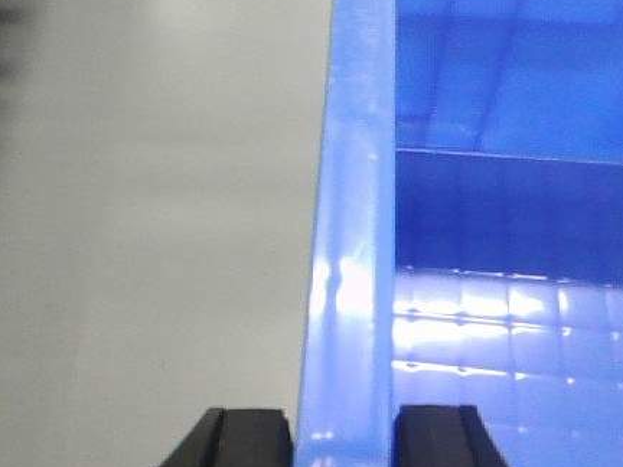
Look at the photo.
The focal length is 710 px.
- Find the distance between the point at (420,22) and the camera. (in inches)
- 10.6 in.
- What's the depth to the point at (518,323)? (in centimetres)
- 29.7 cm.
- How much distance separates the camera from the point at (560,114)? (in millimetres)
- 306 mm.
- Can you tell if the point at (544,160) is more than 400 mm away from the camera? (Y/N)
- N.
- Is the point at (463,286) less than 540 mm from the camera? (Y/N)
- Y.
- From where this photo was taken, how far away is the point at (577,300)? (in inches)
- 11.9 in.
